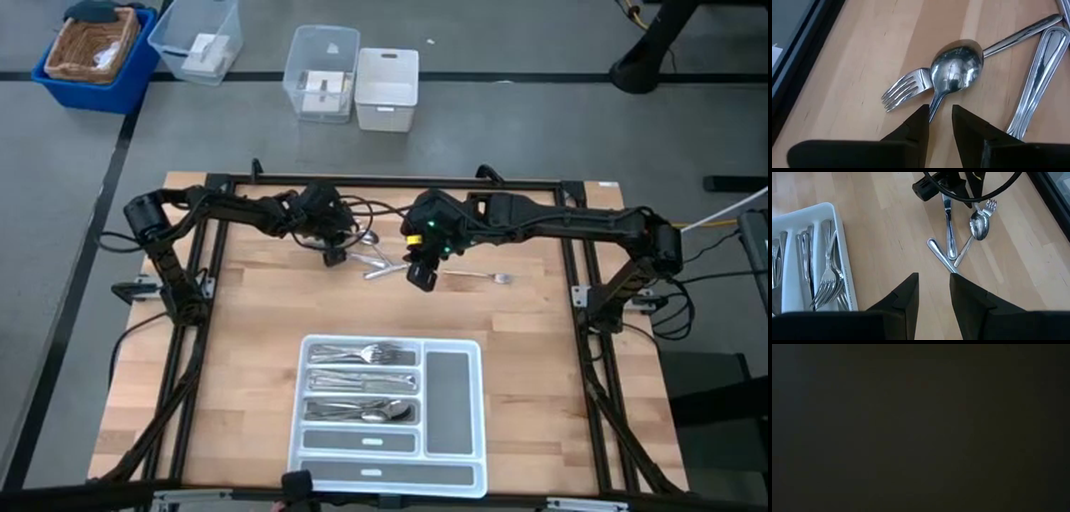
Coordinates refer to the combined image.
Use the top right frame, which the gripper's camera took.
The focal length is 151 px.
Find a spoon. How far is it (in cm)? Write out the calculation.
Pixel: (957, 70)
Edges: (933, 61), (960, 89)
Size in the image = sqrt((960 - 933)**2 + (89 - 61)**2) = 39 px
Real size ~ 3.0 cm
Distance = focal length * real size / size in the image = 151 * 3.0 / 39 = 11.6 cm
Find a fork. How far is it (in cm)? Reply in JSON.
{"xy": [907, 86], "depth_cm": 12.8}
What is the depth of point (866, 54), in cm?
15.5
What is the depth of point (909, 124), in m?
0.073
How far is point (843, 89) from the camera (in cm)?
14.7
